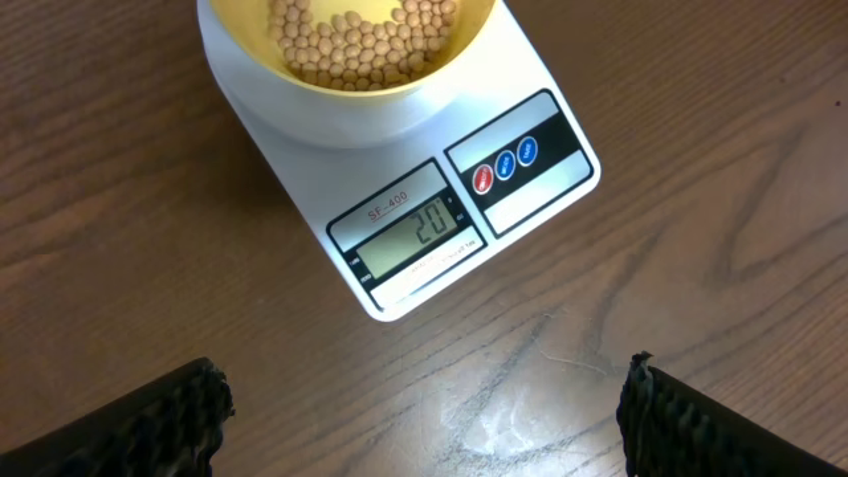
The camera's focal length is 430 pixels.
With the camera at the origin and axes x right, y up, z backward, what are the coordinates of the display in inches?
(0.0, 0.3, -8.9)
